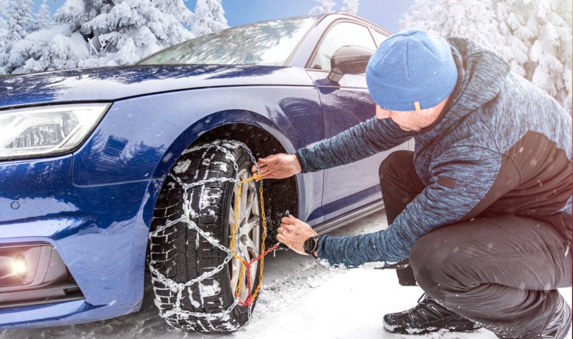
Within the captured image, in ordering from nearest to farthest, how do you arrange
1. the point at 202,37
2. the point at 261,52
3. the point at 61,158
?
the point at 61,158, the point at 261,52, the point at 202,37

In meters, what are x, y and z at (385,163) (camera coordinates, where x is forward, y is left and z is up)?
(1.94, -0.44, 0.03)

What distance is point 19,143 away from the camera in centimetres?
127

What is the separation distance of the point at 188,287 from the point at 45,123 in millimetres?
687

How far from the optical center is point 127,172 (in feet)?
4.30

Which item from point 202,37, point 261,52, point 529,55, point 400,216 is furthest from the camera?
point 529,55

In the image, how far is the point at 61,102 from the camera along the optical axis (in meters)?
1.33

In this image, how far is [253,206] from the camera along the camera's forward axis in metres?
1.90

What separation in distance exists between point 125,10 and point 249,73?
11.2 metres

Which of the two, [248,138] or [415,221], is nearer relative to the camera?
[415,221]

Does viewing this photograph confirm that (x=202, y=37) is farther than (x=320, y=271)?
Yes

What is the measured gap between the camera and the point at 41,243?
1265mm

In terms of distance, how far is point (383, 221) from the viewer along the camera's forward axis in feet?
10.8

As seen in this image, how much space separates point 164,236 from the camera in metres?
1.46

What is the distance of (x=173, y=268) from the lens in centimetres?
147

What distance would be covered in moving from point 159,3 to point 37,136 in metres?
13.1

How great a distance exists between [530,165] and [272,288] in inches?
51.4

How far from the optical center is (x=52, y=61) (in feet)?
38.8

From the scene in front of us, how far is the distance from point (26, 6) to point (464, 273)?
79.7ft

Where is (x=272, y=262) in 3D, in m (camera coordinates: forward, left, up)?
(2.47, 0.08, -0.53)

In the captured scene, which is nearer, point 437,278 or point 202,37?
point 437,278

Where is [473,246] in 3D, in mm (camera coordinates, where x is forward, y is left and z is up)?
(1380, -588, -244)

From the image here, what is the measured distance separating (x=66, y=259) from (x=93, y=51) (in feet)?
40.8
